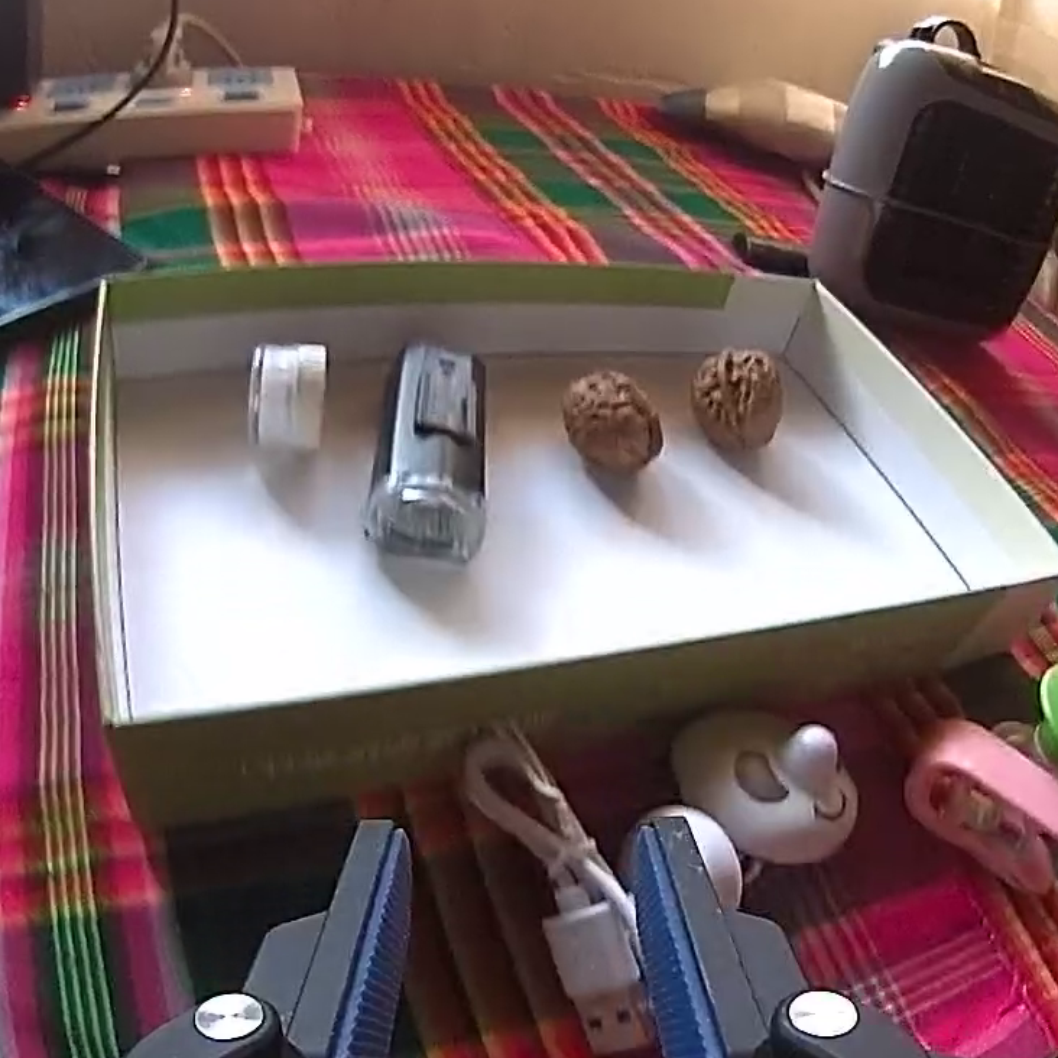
grip width for the black-and-silver gadget at pixel [431, 474] (inches): 1
depth to the small white jar at pixel [286, 388] (inches): 8
